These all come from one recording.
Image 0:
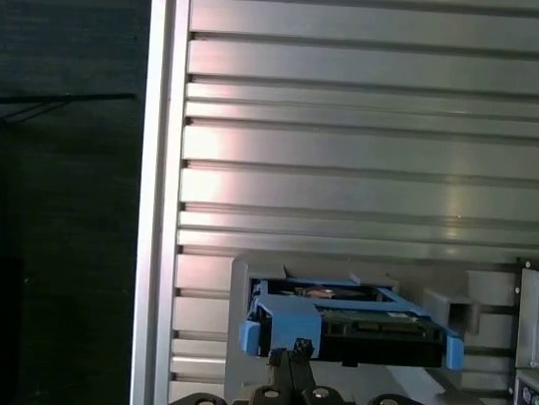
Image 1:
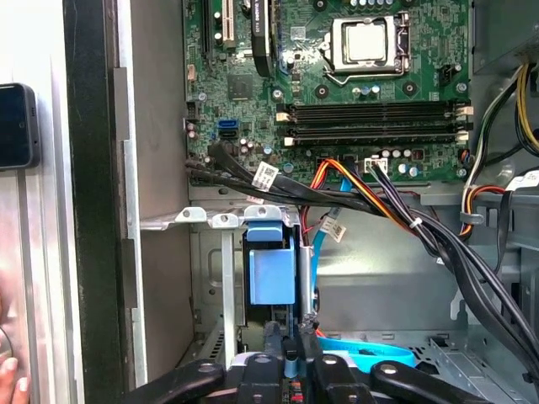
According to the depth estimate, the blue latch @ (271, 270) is 15.7 cm from the camera.
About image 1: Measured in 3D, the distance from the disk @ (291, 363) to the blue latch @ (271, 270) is 4.2 cm.
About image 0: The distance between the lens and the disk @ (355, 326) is 21.3 cm.
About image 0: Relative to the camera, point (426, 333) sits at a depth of 21.2 cm.
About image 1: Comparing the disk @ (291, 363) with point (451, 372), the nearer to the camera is the disk @ (291, 363).
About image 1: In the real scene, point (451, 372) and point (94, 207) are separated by 27.4 cm, point to point.
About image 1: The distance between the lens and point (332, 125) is 28.4 cm.
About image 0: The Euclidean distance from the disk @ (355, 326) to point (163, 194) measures 22.7 cm.
